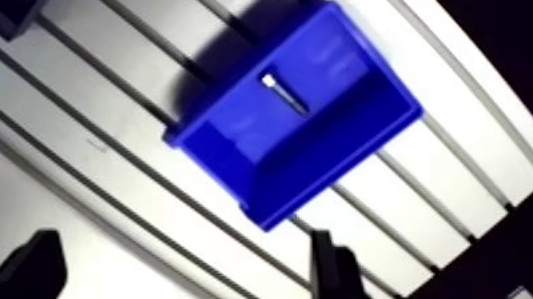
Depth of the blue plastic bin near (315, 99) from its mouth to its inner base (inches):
2.9 in
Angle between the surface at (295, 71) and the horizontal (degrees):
2°
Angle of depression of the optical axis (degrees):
67°
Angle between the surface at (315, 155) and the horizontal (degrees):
85°
